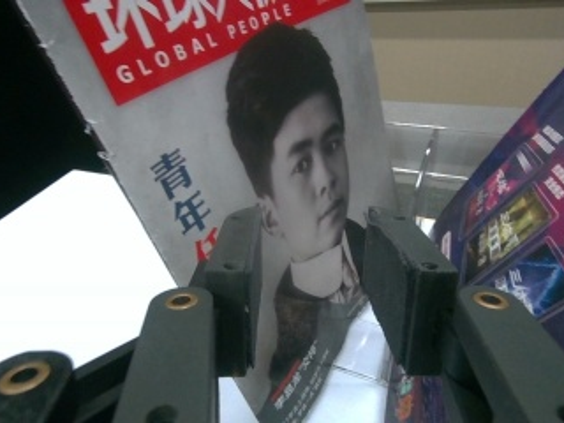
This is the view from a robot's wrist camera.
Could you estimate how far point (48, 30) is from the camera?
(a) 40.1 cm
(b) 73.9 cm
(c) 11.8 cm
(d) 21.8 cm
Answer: (c) 11.8 cm
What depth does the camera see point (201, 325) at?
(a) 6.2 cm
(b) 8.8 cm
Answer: (a) 6.2 cm
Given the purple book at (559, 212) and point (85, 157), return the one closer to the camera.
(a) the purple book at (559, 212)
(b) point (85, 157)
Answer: (a) the purple book at (559, 212)
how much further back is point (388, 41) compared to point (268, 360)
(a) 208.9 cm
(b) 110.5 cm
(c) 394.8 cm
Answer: (b) 110.5 cm
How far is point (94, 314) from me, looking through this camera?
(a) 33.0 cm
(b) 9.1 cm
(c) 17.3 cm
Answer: (a) 33.0 cm
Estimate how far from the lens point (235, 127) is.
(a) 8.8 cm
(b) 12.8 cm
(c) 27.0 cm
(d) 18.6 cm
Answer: (d) 18.6 cm
